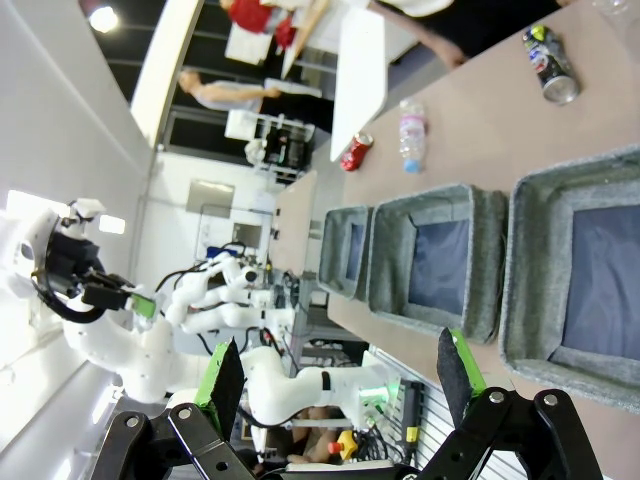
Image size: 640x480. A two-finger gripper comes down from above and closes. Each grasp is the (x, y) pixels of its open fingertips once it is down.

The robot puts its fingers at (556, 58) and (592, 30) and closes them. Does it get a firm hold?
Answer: No

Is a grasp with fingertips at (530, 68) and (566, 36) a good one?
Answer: Yes

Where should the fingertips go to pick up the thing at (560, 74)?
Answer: [[534, 77], [568, 40]]

